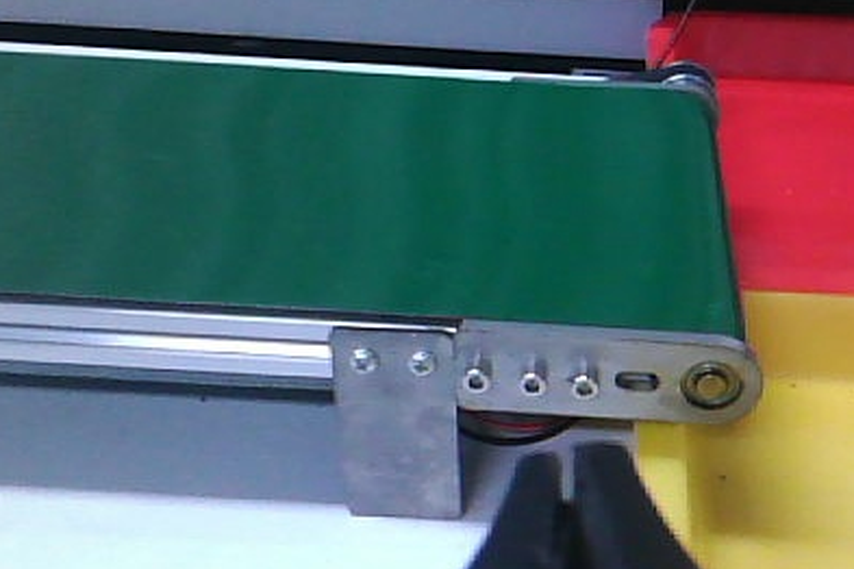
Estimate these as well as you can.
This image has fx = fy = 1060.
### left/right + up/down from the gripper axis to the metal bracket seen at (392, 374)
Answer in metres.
left: 0.049, then down: 0.065

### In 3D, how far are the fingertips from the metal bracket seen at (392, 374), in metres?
0.182

